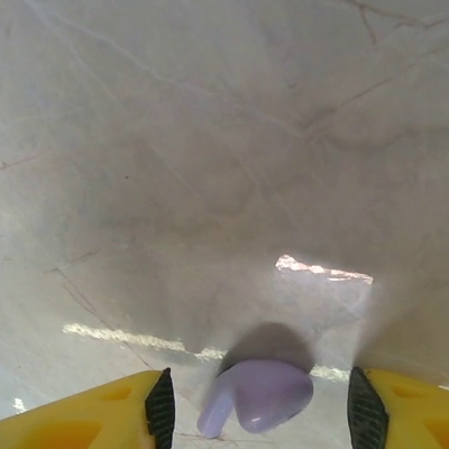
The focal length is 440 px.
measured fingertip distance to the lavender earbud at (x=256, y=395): 0.5cm.
